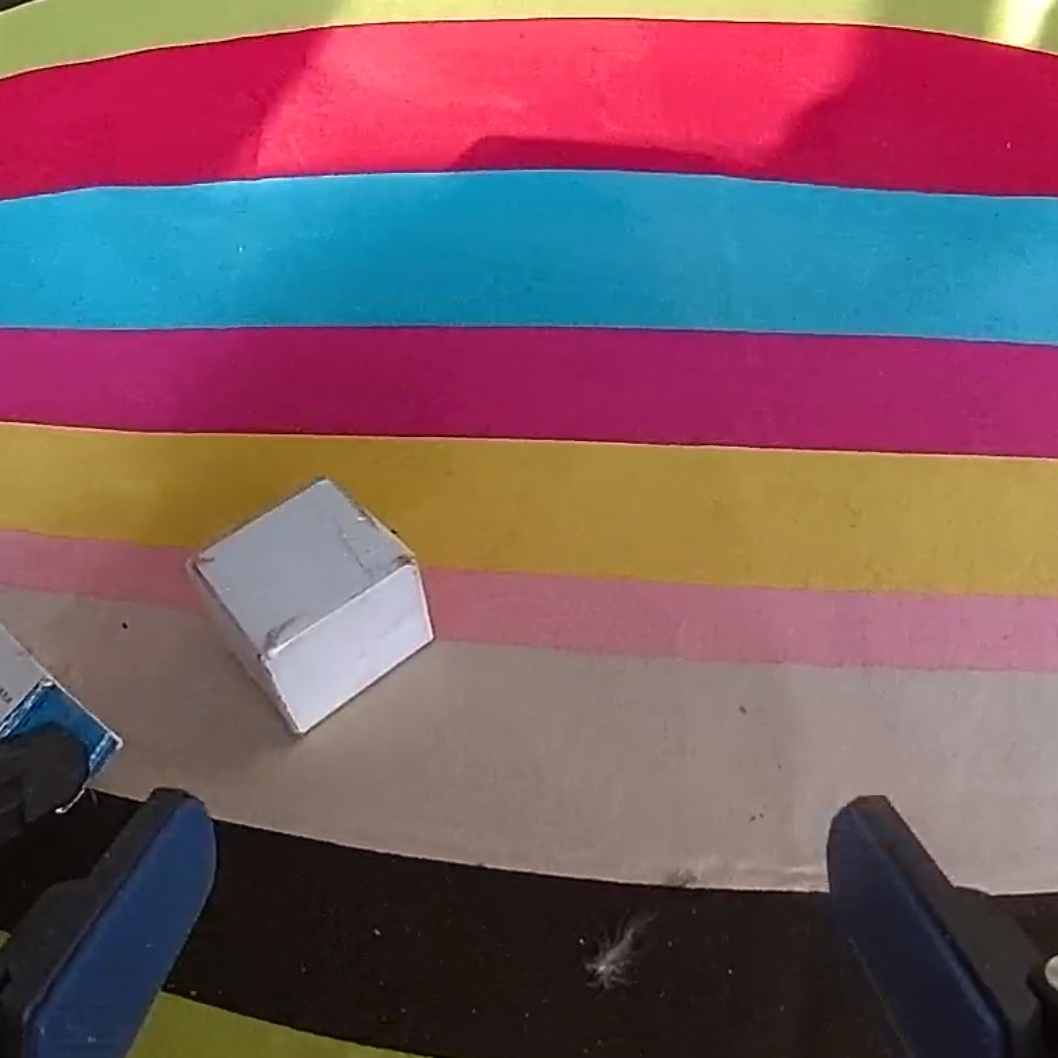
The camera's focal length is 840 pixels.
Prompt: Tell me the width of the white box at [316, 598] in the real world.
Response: 4.6cm

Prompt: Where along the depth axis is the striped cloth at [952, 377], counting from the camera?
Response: 23.5cm

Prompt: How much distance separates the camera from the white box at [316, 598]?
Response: 18.5cm

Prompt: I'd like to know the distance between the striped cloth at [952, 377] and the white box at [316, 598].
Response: 19.9cm

